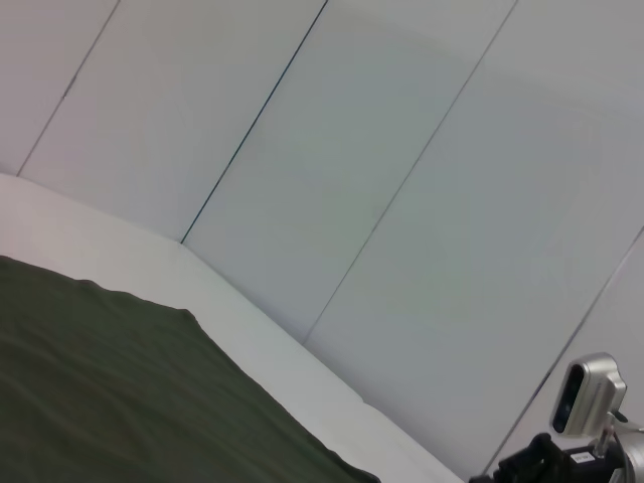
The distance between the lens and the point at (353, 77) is 1.182m.
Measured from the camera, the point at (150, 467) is 0.432m away.
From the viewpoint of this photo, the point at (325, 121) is 1.197m away.
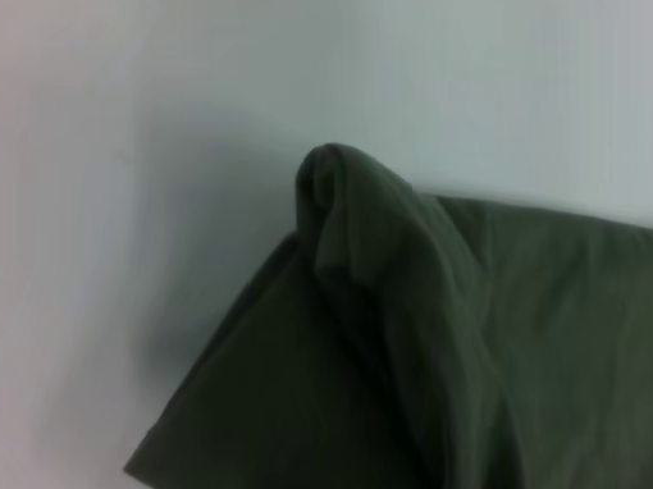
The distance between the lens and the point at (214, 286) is 0.225m.
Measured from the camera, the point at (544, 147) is 0.347m away.
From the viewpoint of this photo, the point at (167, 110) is 0.222m away.
